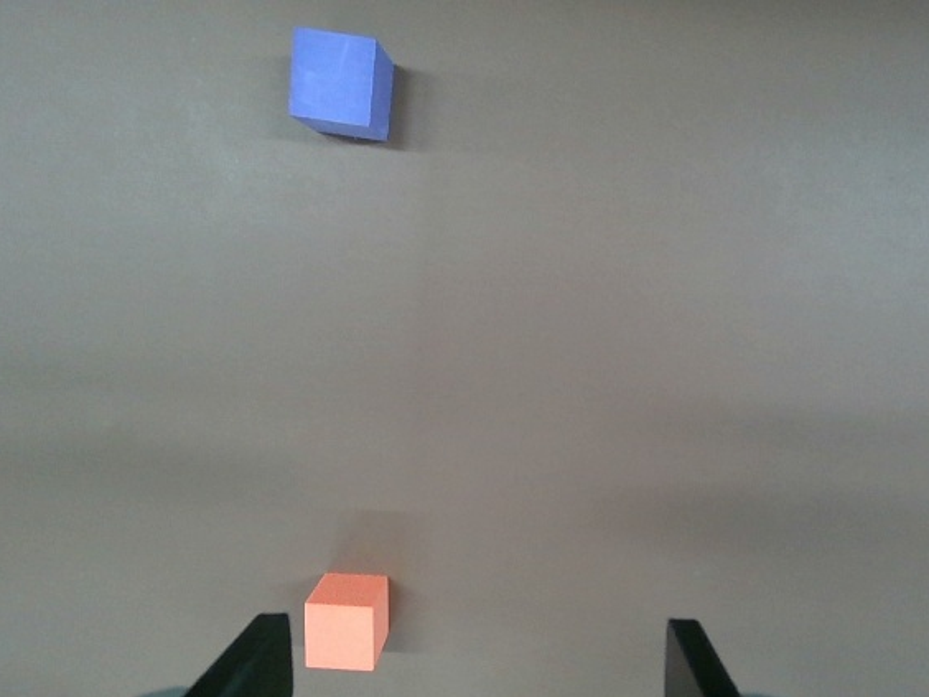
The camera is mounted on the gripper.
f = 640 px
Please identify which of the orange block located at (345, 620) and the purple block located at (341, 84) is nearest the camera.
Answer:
the purple block
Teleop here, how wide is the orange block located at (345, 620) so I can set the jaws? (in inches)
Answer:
3.0 inches
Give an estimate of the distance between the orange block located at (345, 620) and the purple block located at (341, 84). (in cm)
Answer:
43.0 centimetres
